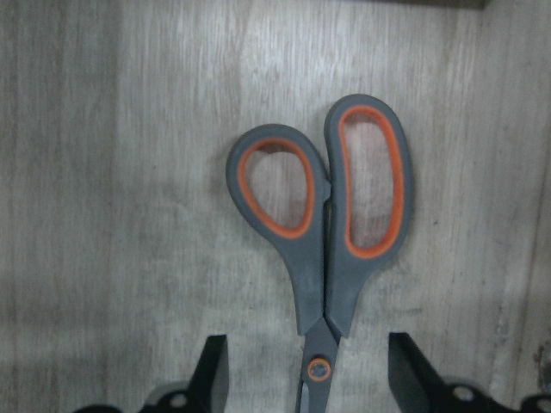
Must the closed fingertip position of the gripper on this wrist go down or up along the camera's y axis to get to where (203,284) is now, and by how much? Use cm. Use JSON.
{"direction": "up", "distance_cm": 2.4}

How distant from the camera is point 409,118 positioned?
6.76 inches

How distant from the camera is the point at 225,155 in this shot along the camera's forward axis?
17.0 centimetres

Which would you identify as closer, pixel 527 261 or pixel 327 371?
pixel 527 261

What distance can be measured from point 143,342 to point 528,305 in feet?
0.52

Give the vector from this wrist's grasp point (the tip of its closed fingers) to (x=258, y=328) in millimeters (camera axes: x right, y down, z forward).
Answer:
(-20, -3, 22)

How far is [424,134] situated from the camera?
0.568 feet

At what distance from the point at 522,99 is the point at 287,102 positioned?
0.295ft

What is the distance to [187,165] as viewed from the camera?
169 millimetres

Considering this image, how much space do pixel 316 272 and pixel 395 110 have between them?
0.253 ft

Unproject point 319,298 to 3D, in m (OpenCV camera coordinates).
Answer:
(0.019, 0.039, 0.174)

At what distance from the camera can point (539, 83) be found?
142 mm

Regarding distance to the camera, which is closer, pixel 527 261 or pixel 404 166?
pixel 527 261

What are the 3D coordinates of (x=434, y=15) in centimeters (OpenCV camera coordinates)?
(6.6, -8.0, 16.6)

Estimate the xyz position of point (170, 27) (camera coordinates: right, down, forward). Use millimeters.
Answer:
(-43, -73, 161)

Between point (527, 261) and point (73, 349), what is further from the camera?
point (73, 349)

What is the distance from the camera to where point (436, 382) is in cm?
11.8

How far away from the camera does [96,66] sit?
162mm

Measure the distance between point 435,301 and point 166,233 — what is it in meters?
0.13

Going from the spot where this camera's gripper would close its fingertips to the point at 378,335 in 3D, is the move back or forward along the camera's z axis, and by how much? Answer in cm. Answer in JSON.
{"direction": "forward", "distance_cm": 2.6}

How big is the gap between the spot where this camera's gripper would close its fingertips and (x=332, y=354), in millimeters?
25

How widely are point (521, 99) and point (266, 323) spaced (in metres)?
0.14

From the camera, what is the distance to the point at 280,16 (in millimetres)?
162

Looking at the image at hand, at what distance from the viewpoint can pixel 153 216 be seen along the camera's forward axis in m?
0.17
